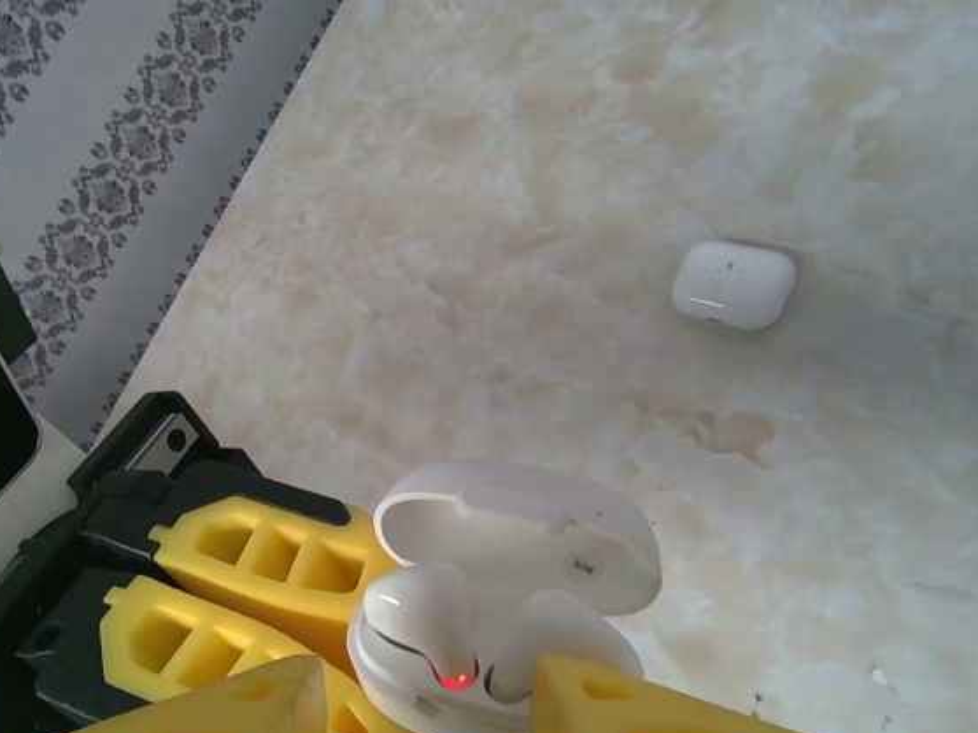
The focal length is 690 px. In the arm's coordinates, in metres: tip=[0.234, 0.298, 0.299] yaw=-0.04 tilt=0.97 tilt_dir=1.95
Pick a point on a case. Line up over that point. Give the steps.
Case: pixel (477, 712)
Where the gripper would land: (452, 690)
Offset right in the picture ≈ 0.001 m
Offset up in the picture ≈ -0.003 m
Picture right, in the arm's axes = (cos(yaw), sin(yaw)) = (cos(-0.04), sin(-0.04)) = (0.999, -0.040)
Picture up, in the arm's axes = (-sin(yaw), cos(yaw)) = (0.040, 0.999)
Move = offset right * picture right + offset up * picture up = 0.001 * (0.999, -0.040) + (-0.003) * (0.040, 0.999) = (0.001, -0.003) m
New position = tip + move = (0.234, 0.298) + (0.001, -0.003) = (0.235, 0.295) m
Length of the move = sqrt(0.001^2 + (-0.003)^2) = 0.003 m
Lined up before the move (within 0.02 m)? 0.003 < 0.02, so yes
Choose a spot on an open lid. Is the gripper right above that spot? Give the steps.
Open lid: pixel (521, 526)
Where the gripper would land: (452, 690)
Offset right in the picture ≈ 0.011 m
Offset up in the picture ≈ 0.022 m
Picture right, in the arm's axes = (cos(yaw), sin(yaw)) = (cos(-0.04), sin(-0.04)) = (0.999, -0.040)
Picture up, in the arm's axes = (-sin(yaw), cos(yaw)) = (0.040, 0.999)
Move = offset right * picture right + offset up * picture up = 0.011 * (0.999, -0.040) + 0.022 * (0.040, 0.999) = (0.012, 0.022) m
New position = tip + move = (0.234, 0.298) + (0.012, 0.022) = (0.246, 0.320) m
Length of the move = sqrt(0.012^2 + 0.022^2) = 0.025 m
Lined up (within 0.02 m)? 0.025 >= 0.02, so no
